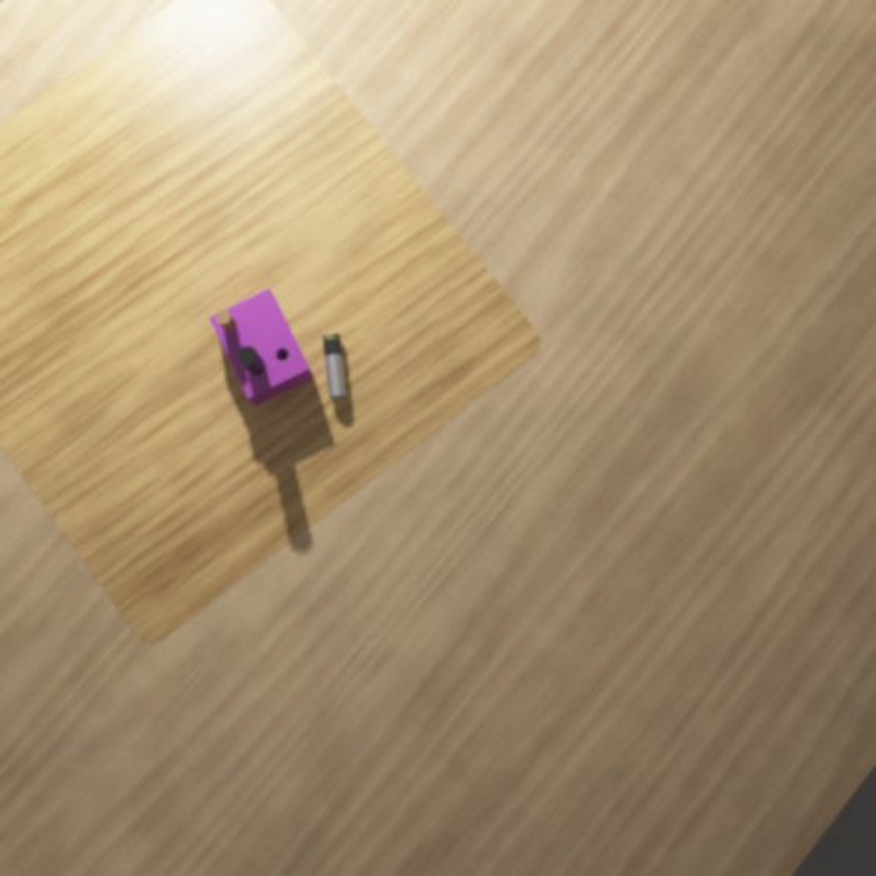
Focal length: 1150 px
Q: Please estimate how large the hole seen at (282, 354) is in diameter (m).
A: 0.010
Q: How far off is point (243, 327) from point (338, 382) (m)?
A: 0.083
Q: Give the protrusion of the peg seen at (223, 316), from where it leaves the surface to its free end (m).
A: 0.025
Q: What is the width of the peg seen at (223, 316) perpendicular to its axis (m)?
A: 0.011
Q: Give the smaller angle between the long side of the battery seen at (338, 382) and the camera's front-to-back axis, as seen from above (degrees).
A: 3
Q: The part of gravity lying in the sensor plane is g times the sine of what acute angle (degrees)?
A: 9
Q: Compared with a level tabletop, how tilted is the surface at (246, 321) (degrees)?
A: 0
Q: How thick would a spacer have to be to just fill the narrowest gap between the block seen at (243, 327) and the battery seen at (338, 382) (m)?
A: 0.010
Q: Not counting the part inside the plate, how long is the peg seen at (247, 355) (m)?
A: 0.038
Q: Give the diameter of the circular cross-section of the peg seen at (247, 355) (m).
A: 0.014
